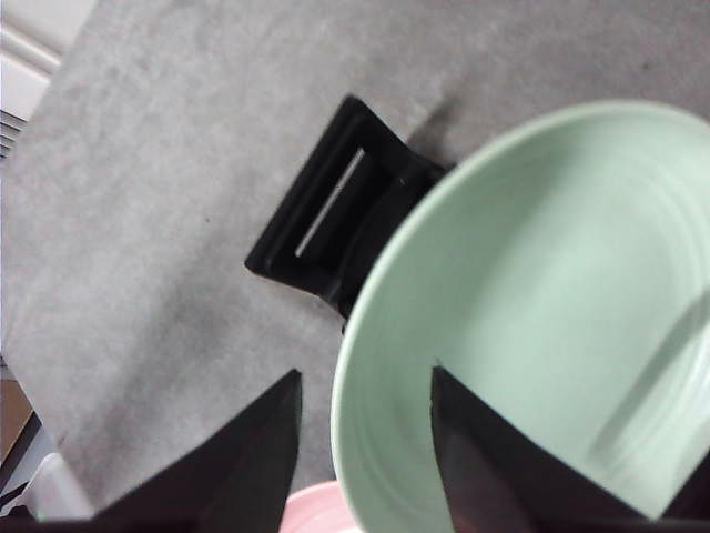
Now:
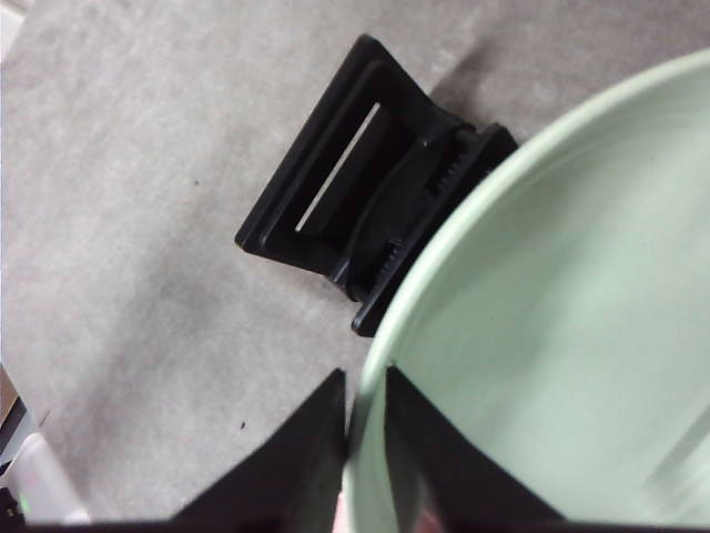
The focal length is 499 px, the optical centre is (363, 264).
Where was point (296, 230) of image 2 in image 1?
[296, 255]
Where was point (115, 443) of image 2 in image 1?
[130, 457]
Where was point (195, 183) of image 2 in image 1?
[206, 220]
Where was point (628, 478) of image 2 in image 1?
[568, 448]
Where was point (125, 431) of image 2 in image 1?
[140, 445]
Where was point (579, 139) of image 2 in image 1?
[486, 174]
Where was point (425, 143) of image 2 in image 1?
[402, 182]
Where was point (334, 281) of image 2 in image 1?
[328, 300]
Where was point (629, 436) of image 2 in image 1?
[565, 411]
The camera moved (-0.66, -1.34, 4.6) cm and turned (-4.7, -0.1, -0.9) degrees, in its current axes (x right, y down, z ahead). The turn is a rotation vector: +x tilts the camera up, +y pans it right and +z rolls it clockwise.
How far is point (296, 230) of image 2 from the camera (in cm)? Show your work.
Match in image 1: (296, 255)
Lens distortion: small
Without the rotation = (296, 255) rotated by (4.7, 0.1, 0.9) degrees = (297, 213)
Parallax in y = 213 - 230 = -17 px
Pixels from centre = 213 - 264 = -51 px
Depth = (focal length * move down - pixels from centre * move ahead) / parallax = (499 * (-1.34) - (-51) * 4.6) / (-17) = (-668.66 - (-234.6)) / (-17) = -434.06 / (-17) = 25.5 cm
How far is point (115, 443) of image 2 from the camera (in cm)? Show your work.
Match in image 1: (130, 457)
Lens distortion: small
Without the rotation = (130, 457) rotated by (4.7, 0.1, 0.9) degrees = (135, 408)
Parallax in y = 408 - 443 = -35 px
Pixels from centre = 408 - 264 = 144 px
Depth = (focal length * move down - pixels from centre * move ahead) / parallax = (499 * (-1.34) - 144 * 4.6) / (-35) = (-668.66 - 662.4) / (-35) = -1331.06 / (-35) = 38.0 cm
